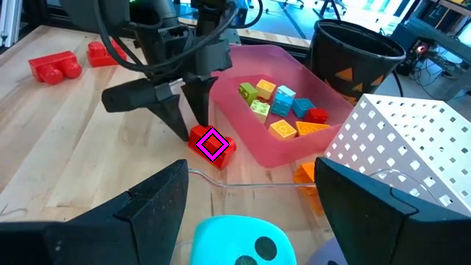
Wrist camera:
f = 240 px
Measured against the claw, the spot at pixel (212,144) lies left.
